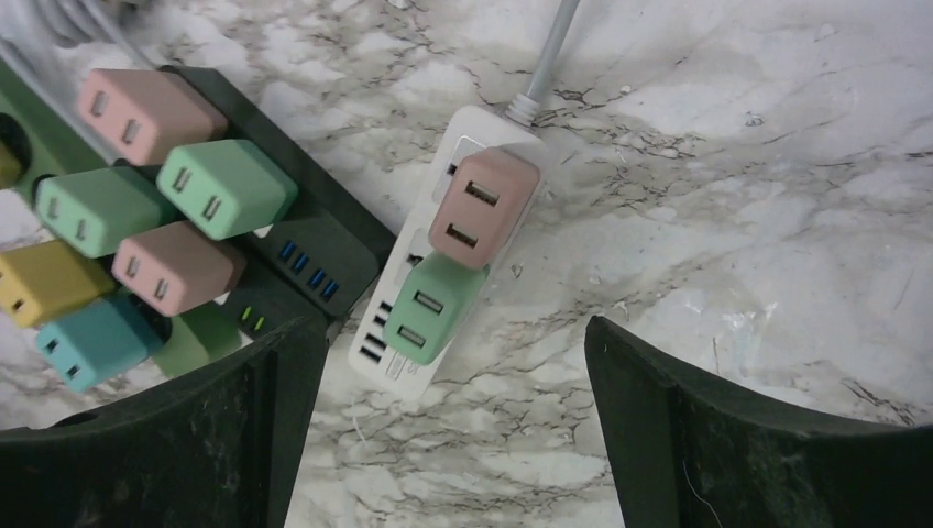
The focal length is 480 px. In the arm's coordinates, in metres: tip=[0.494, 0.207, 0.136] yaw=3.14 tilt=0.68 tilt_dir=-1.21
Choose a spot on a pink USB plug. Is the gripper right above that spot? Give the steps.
Pink USB plug: at (496, 178)
Going straight down, the gripper lands at: (520, 251)
Gap right in the picture ≈ 0.006 m, after correcting for the viewing angle (in raw pixels, the point is left of the landing spot)
Gap up in the picture ≈ 0.044 m
Picture right, in the arm's axes = (cos(yaw), sin(yaw)) = (cos(3.14), sin(3.14)) = (-1.000, 0.002)
Picture up, in the arm's axes = (-sin(yaw), cos(yaw)) = (-0.002, -1.000)
Move = gap right × picture right + gap up × picture up = 0.006 × (-1.000, 0.002) + 0.044 × (-0.002, -1.000) = (-0.006, -0.044) m
New position = tip + move = (0.494, 0.207) + (-0.006, -0.044) = (0.488, 0.163) m
Length of the move = √((-0.006)² + (-0.044)²) = 0.044 m
Lined up (within 0.02 m)? 0.044 ≥ 0.02, so no
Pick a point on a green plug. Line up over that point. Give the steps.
Green plug: at (441, 286)
Going straight down, the gripper lands at: (520, 251)
Gap right in the picture ≈ -0.017 m
Gap up in the picture ≈ 0.001 m
Picture right, in the arm's axes = (cos(yaw), sin(yaw)) = (cos(3.14), sin(3.14)) = (-1.000, 0.002)
Picture up, in the arm's axes = (-sin(yaw), cos(yaw)) = (-0.002, -1.000)
Move = gap right × picture right + gap up × picture up = -0.017 × (-1.000, 0.002) + 0.001 × (-0.002, -1.000) = (0.017, -0.001) m
New position = tip + move = (0.494, 0.207) + (0.017, -0.001) = (0.511, 0.206) m
Length of the move = √(0.017² + (-0.001)²) = 0.017 m
Lined up to begin with (within 0.02 m)? 0.017 < 0.02, so yes
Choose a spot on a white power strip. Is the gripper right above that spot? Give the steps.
White power strip: at (478, 131)
Going straight down, the gripper lands at: (520, 251)
Gap right in the picture ≈ -0.013 m
Gap up in the picture ≈ 0.062 m
Picture right, in the arm's axes = (cos(yaw), sin(yaw)) = (cos(3.14), sin(3.14)) = (-1.000, 0.002)
Picture up, in the arm's axes = (-sin(yaw), cos(yaw)) = (-0.002, -1.000)
Move = gap right × picture right + gap up × picture up = -0.013 × (-1.000, 0.002) + 0.062 × (-0.002, -1.000) = (0.013, -0.062) m
New position = tip + move = (0.494, 0.207) + (0.013, -0.062) = (0.507, 0.145) m
Length of the move = √(0.013² + (-0.062)²) = 0.063 m
Lined up (within 0.02 m)? 0.063 ≥ 0.02, so no
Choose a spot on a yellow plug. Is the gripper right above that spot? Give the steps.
Yellow plug: at (53, 281)
Going straight down, the gripper lands at: (520, 251)
Gap right in the picture ≈ -0.253 m
Gap up in the picture ≈ -0.014 m
Picture right, in the arm's axes = (cos(yaw), sin(yaw)) = (cos(3.14), sin(3.14)) = (-1.000, 0.002)
Picture up, in the arm's axes = (-sin(yaw), cos(yaw)) = (-0.002, -1.000)
Move = gap right × picture right + gap up × picture up = -0.253 × (-1.000, 0.002) + (-0.014) × (-0.002, -1.000) = (0.253, 0.013) m
New position = tip + move = (0.494, 0.207) + (0.253, 0.013) = (0.747, 0.220) m
Length of the move = √(0.253² + 0.013²) = 0.253 m
Lined up (within 0.02 m)? 0.253 ≥ 0.02, so no
